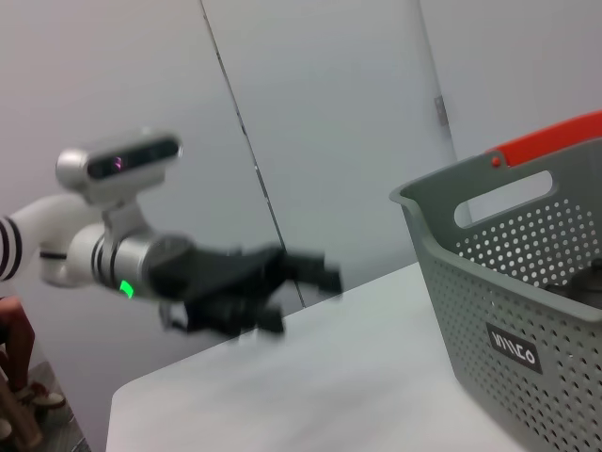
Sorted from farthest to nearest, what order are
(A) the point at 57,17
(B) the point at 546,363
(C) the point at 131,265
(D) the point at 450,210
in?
(A) the point at 57,17 → (D) the point at 450,210 → (C) the point at 131,265 → (B) the point at 546,363

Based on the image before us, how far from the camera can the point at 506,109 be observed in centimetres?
74.1

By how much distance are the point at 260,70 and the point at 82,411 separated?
1.990 ft

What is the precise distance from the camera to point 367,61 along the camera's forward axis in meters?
0.853

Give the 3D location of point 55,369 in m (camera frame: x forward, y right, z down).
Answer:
(0.901, -0.395, 0.222)

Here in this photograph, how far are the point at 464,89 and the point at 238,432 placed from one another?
0.547 meters

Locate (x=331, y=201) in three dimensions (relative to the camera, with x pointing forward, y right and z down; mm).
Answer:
(896, 38, -41)

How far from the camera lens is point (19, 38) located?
0.780 m

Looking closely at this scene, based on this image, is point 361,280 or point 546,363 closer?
point 546,363

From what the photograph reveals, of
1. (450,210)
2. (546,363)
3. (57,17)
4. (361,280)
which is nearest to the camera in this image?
(546,363)

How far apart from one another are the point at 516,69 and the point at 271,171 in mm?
371

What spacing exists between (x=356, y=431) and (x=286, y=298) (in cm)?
41.4

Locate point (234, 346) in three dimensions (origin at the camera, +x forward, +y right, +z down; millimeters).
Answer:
(791, -101, 164)

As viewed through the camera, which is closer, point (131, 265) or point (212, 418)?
point (131, 265)

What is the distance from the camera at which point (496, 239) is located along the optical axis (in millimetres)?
570

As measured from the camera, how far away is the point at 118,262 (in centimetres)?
46.7

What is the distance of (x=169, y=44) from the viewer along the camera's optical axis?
811 millimetres

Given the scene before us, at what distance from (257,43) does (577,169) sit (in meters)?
0.474

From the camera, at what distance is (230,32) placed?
0.819 meters

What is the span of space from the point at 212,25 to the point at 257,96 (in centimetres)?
11.5

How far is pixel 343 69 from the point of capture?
0.852m

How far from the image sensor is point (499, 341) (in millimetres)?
402
